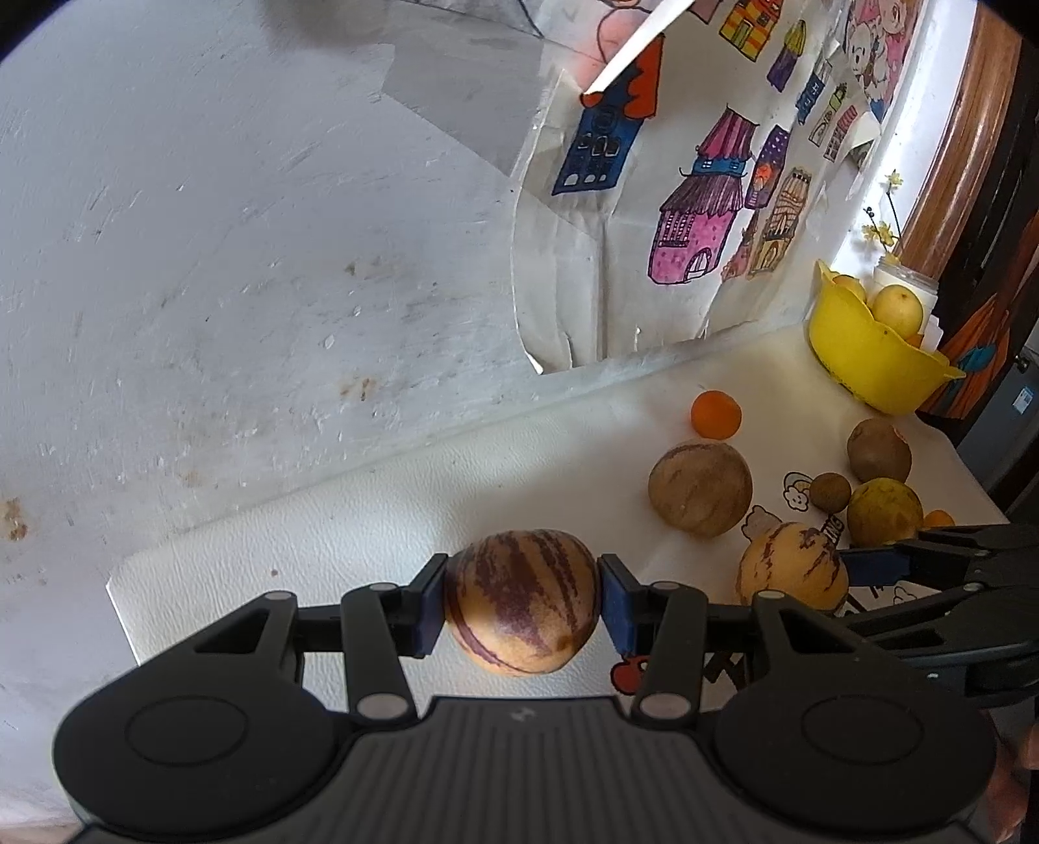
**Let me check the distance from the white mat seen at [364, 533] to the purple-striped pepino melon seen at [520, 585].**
Just about 0.076 m.

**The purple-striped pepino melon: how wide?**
Probably around 0.043 m.

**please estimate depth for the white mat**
Close to 0.171 m.

